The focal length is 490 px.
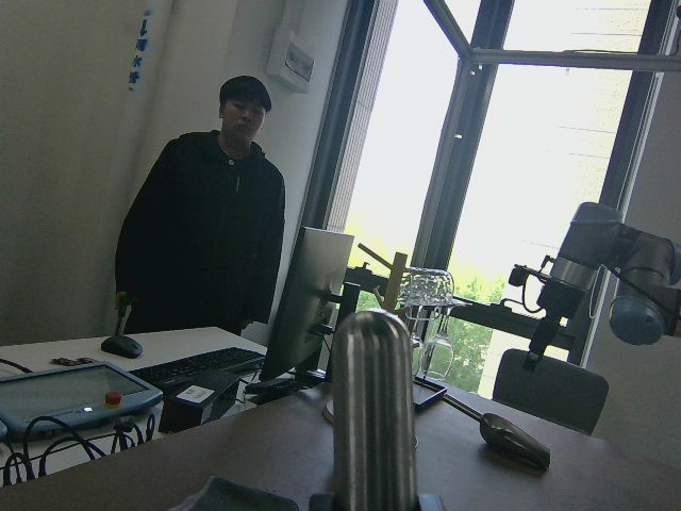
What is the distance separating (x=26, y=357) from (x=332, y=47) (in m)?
2.562

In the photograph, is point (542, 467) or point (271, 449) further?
point (542, 467)

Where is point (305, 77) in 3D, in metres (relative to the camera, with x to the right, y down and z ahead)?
(-0.197, -1.017, 2.779)

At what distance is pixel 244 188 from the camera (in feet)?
5.852

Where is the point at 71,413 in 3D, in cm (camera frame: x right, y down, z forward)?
(-47.9, 27.6, 87.8)

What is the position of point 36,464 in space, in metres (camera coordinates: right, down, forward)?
(-0.440, 0.298, 0.711)

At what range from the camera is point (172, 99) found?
2.354 metres

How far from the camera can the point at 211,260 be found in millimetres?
1740

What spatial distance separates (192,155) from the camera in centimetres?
167.7

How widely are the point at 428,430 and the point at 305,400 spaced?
10.06 inches

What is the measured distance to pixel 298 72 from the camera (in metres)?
2.710

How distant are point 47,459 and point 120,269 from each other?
102.7cm

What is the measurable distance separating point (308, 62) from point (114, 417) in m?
2.308

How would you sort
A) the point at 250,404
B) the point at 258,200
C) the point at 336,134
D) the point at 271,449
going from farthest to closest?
1. the point at 336,134
2. the point at 258,200
3. the point at 250,404
4. the point at 271,449

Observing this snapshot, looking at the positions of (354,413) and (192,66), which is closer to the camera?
(354,413)

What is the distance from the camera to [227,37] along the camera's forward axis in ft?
7.354

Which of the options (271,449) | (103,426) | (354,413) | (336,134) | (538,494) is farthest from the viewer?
(336,134)

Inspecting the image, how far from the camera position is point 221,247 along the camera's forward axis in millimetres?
1759

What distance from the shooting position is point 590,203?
3.186ft

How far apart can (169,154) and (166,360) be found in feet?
2.352

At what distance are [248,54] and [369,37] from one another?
111.1 cm

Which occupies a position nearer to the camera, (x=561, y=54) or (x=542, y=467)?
(x=542, y=467)

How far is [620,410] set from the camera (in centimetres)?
203.3
